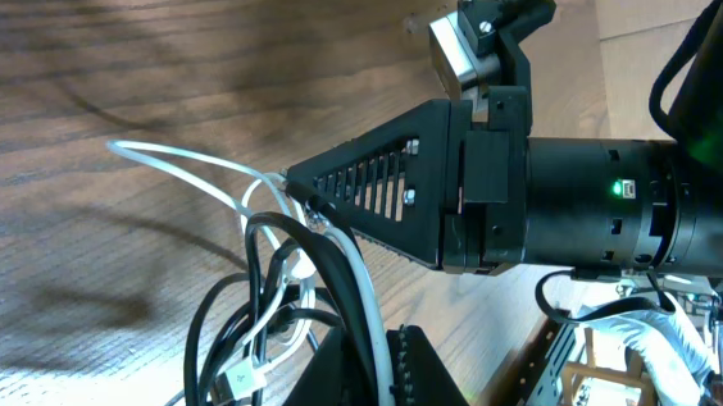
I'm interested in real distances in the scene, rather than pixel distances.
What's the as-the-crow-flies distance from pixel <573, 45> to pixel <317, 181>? 61.3 centimeters
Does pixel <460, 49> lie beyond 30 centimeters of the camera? No
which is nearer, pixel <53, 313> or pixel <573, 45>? Pixel <53, 313>
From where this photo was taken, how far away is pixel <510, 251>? 13.5 centimeters
